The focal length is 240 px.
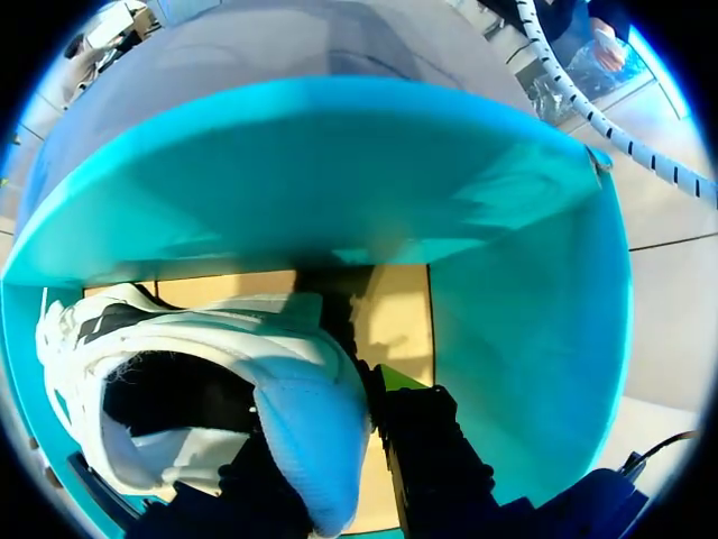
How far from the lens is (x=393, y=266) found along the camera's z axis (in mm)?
161

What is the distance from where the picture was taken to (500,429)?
7.9cm

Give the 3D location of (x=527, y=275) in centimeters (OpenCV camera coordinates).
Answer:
(6.2, 0.0, 7.0)

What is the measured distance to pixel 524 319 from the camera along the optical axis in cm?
7.3

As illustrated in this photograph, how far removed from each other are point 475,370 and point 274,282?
0.439 feet

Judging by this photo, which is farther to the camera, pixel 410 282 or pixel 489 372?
pixel 410 282

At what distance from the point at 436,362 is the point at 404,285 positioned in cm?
6.1

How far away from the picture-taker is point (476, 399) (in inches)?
4.09

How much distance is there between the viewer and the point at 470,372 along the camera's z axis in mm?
112

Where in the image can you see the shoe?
(203, 349)

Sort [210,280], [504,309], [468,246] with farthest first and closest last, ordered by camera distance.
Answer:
[210,280]
[468,246]
[504,309]

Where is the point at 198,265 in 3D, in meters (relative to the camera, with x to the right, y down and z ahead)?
(-0.090, -0.005, 0.112)

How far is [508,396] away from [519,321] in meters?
0.035

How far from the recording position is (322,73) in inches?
6.87

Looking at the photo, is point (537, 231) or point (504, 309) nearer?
point (537, 231)

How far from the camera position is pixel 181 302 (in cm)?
14.2

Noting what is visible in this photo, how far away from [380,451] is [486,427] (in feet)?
0.314

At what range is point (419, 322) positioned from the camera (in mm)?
160
